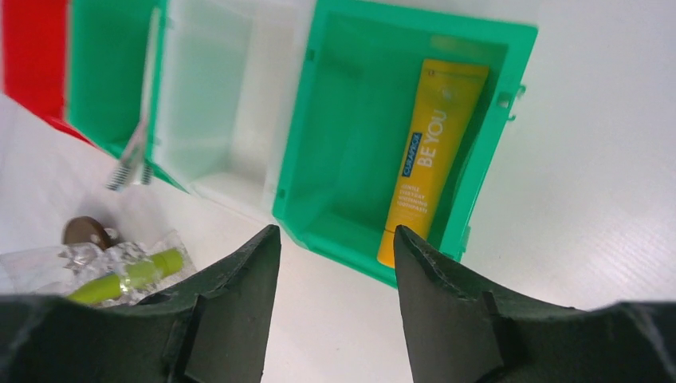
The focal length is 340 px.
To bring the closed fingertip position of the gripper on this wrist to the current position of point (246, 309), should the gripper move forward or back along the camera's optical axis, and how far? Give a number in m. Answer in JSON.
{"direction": "back", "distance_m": 0.057}

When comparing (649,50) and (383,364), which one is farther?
(383,364)

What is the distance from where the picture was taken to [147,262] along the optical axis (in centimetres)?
33.8

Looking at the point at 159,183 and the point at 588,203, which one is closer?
the point at 588,203

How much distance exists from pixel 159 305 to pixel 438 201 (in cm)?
19.0

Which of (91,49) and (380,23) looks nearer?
(380,23)

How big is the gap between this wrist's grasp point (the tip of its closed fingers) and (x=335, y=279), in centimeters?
17.7

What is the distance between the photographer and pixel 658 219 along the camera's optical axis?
8.28 inches

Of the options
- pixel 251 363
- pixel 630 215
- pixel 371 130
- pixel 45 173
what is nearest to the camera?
pixel 251 363

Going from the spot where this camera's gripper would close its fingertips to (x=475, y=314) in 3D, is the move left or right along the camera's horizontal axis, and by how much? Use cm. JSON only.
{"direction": "right", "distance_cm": 2.6}

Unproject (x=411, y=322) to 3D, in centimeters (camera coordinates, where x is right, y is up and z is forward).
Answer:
(2.4, -4.4, 11.4)

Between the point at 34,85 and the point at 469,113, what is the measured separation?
459 mm

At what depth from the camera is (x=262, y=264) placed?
113mm

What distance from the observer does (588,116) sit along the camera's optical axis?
0.217m

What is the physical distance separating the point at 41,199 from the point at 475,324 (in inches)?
25.88

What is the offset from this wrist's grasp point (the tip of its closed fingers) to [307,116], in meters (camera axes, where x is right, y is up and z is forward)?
(-0.020, 0.064, 0.067)

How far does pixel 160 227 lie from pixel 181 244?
0.037 m

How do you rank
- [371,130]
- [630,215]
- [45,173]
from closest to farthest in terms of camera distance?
[630,215]
[371,130]
[45,173]

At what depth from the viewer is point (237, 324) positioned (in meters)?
0.085

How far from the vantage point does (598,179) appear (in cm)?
22.0

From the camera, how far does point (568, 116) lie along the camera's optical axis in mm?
221

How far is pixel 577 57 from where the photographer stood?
21.5 centimetres

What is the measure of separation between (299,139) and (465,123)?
0.365ft

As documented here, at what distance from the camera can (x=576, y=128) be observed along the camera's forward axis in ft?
0.724

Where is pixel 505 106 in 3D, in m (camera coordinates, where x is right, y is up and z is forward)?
(0.080, 0.042, 0.168)

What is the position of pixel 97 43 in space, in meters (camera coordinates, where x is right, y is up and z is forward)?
(-0.227, 0.138, 0.317)

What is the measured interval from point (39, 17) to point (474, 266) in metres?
0.501
